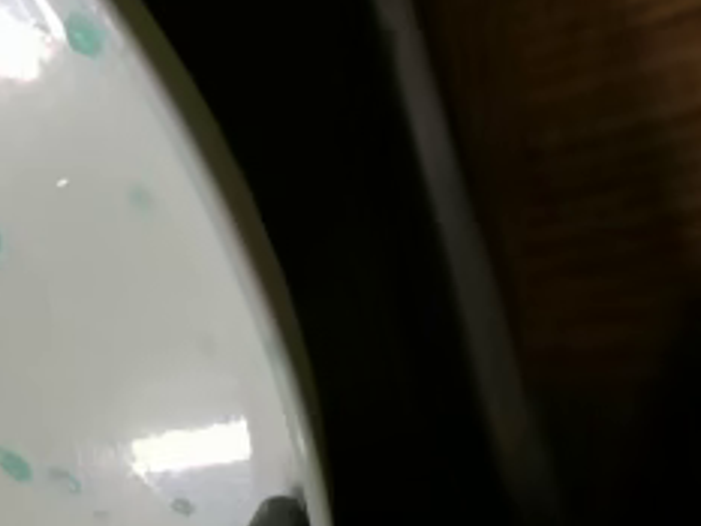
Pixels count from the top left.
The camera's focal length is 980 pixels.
Estimate depth: pixel (100, 235). About 0.099 m
What's the camera depth reading for pixel (446, 269)? About 0.095 m
What's the camera's distance to pixel (380, 37)? About 0.091 m
Estimate the distance between the camera and pixel (503, 425). About 0.098 m
how far away is pixel (687, 293) from pixel (100, 235) About 0.057 m
Guess how far pixel (347, 247) is from the lens. About 0.097 m
From the camera, how far is pixel (687, 293)? About 0.089 m
